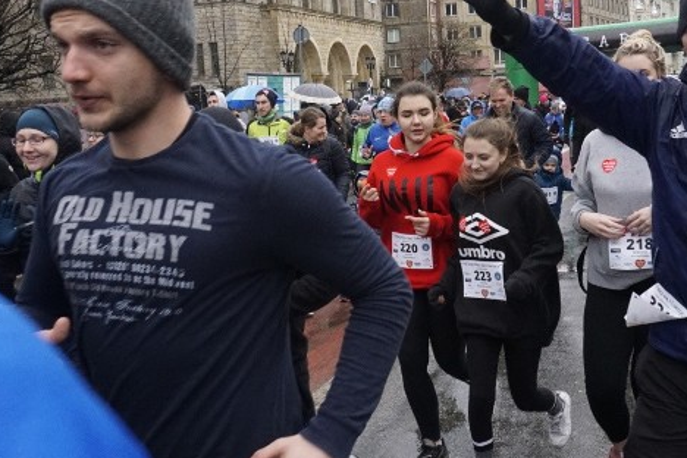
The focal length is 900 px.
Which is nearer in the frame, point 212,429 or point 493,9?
point 212,429

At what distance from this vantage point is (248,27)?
5734cm

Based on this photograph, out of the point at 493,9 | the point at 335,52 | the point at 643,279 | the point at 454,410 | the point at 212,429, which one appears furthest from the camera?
the point at 335,52

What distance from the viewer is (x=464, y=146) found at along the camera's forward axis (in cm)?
439

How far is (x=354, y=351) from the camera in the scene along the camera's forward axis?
6.76 feet

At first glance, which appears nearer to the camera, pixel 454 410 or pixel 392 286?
pixel 392 286

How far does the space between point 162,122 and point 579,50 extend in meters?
1.40

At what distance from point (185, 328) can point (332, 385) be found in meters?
0.35

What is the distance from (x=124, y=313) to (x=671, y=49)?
917 inches

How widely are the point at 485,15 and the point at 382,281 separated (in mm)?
954

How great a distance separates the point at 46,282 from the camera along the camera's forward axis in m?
2.27

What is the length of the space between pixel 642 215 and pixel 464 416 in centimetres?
196

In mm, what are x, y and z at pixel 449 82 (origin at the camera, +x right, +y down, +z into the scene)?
(7145, -9798, 60126)

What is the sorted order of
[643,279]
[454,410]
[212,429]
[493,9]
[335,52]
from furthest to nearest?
1. [335,52]
2. [454,410]
3. [643,279]
4. [493,9]
5. [212,429]

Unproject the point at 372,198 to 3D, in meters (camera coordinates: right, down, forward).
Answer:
(0.15, -0.16, 4.80)

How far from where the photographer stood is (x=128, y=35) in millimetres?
1947

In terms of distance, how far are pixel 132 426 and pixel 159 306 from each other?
10.8 inches

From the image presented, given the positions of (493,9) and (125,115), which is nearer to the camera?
(125,115)

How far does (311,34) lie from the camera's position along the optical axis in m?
63.4

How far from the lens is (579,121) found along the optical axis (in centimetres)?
787

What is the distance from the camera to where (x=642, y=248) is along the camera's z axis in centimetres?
390

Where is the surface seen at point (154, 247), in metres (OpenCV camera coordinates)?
(-0.40, 0.04, 1.95)

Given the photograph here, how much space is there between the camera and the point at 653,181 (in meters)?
2.82
